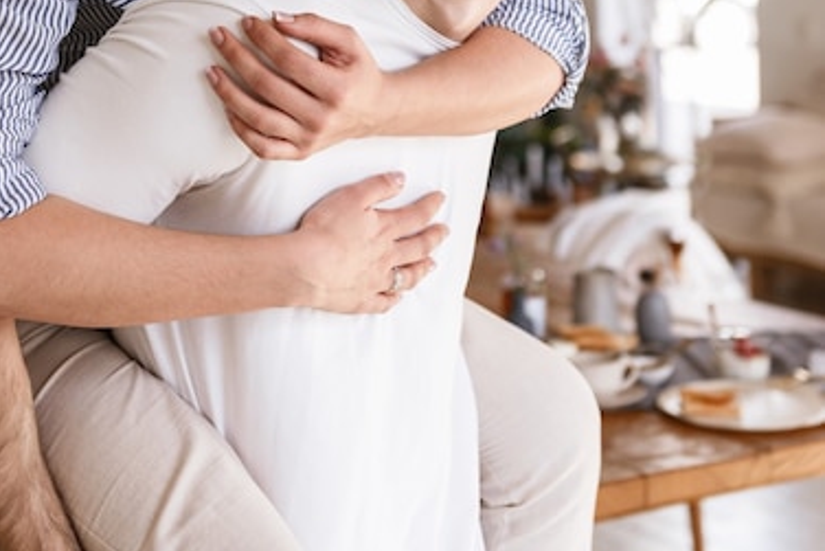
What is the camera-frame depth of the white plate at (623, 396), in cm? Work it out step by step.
Edges: (600, 408), (650, 390)
Actual size across the view ≈ 10.0 cm
Apparent size = √((650 - 600)² + (408 - 390)²) = 53 px
Focal length ≈ 1860 px
Distance = focal length · actual size / apparent size = 1860 · 10.0 / 53 = 350.9 cm
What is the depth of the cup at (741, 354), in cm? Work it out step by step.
Edges: (715, 354), (769, 354)
Actual size across the view ≈ 10.6 cm
Apparent size = 769 - 715 = 54 px
Distance = focal length · actual size / apparent size = 1860 · 10.6 / 54 = 365.1 cm
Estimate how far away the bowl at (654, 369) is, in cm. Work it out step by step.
Edges: (636, 362), (677, 362)
Actual size across the view ≈ 8.0 cm
Apparent size = 677 - 636 = 41 px
Distance = focal length · actual size / apparent size = 1860 · 8.0 / 41 = 362.9 cm
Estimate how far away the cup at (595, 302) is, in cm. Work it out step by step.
Edges: (597, 267), (597, 327)
Actual size across the view ≈ 13.4 cm
Apparent size = 327 - 267 = 60 px
Distance = focal length · actual size / apparent size = 1860 · 13.4 / 60 = 415.4 cm
